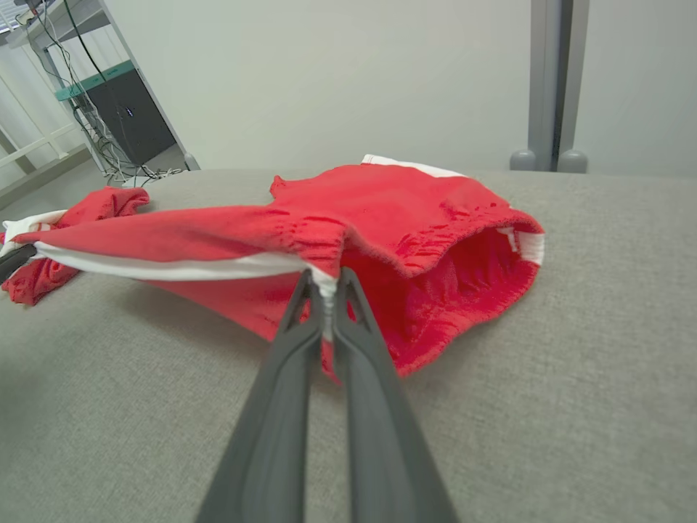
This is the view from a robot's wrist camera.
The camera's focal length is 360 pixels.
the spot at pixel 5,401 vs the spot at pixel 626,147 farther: spot at pixel 626,147
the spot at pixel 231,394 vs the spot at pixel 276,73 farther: spot at pixel 276,73
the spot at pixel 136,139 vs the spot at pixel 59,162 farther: spot at pixel 59,162
